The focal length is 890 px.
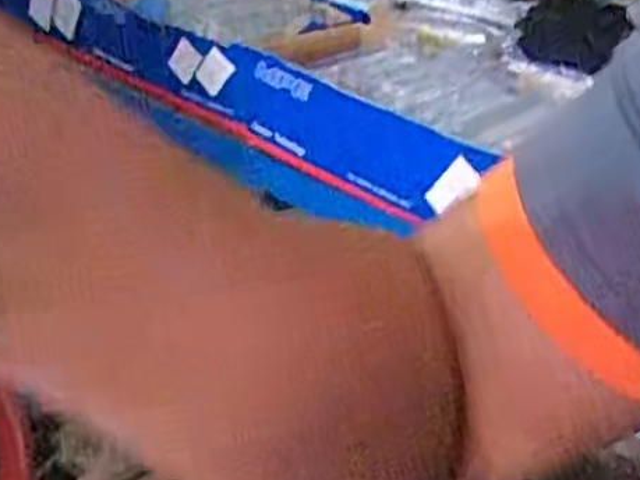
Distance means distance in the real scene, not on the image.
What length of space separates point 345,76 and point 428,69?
0.252 ft

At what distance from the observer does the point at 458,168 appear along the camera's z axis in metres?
0.628

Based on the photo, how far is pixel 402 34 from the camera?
32.26 inches

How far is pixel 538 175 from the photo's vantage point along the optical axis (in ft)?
0.998

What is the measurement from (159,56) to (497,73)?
0.282m

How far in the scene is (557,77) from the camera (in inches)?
28.75

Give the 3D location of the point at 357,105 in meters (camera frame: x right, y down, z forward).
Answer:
(0.029, -0.100, 0.672)

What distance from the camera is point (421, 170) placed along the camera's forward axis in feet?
2.124

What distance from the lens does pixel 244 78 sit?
2.442ft

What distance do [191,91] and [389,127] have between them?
0.210 meters

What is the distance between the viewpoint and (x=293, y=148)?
2.400 feet

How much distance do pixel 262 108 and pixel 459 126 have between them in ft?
0.591

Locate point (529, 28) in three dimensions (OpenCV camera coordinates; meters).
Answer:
(0.185, -0.186, 0.792)

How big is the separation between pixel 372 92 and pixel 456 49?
154 mm

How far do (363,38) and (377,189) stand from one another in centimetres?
18.2

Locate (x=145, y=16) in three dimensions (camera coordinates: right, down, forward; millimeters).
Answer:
(-149, -192, 786)

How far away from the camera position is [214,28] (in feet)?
2.538

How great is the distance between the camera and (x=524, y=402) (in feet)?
1.001
